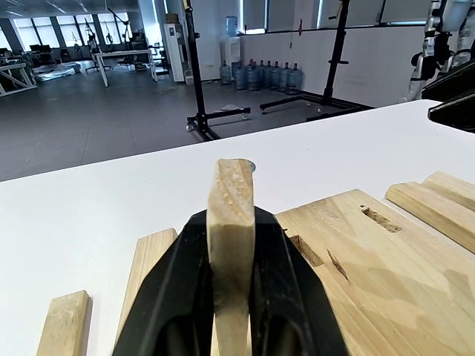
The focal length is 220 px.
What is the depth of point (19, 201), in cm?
31.4
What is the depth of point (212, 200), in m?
0.068
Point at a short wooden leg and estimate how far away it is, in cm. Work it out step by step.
Position in the image: (231, 199)
Edges: (208, 257), (253, 257)
Span in the image = 253 − 208 = 45 px
True span ≈ 1.3 cm
Depth = focal length × true span / span in the image = 220 × 1.3 / 45 = 6.4 cm
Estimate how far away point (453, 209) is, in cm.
22.9
